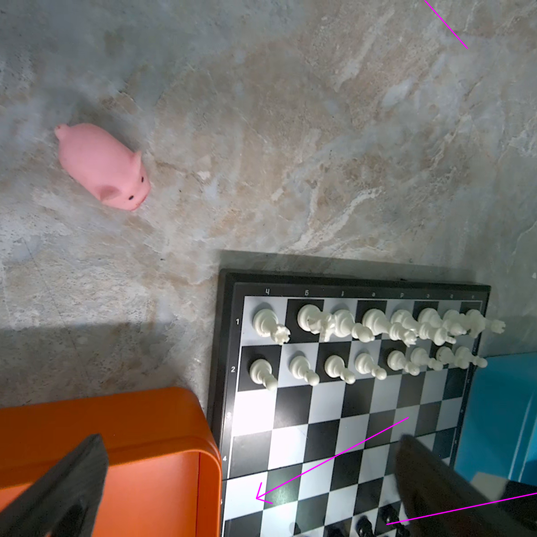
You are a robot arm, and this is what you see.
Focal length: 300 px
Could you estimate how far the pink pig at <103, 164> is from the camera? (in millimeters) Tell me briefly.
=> Somewhere near 152mm.
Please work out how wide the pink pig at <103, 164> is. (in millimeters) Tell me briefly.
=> Just about 28mm.
